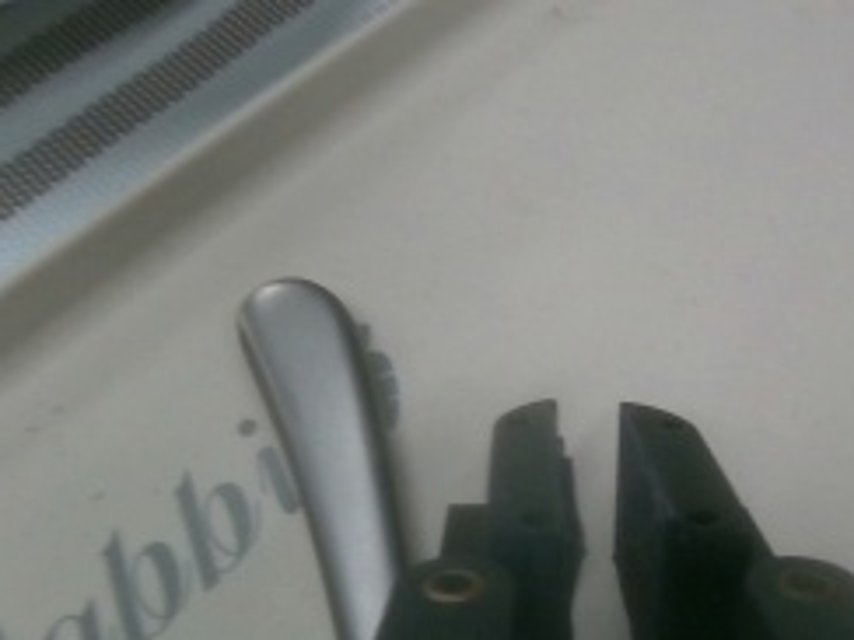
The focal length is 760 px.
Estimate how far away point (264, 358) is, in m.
0.13
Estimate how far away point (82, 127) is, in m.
0.15
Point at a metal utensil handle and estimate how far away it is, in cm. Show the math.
Position in the image: (316, 449)
Edge pixels: (296, 478), (386, 449)
Span in pixels = √((386 − 296)² + (478 − 449)²) = 95 px
Physical span ≈ 1.5 cm
Distance = focal length × physical span / span in pixels = 760 × 1.5 / 95 = 12.0 cm
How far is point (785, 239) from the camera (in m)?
0.14
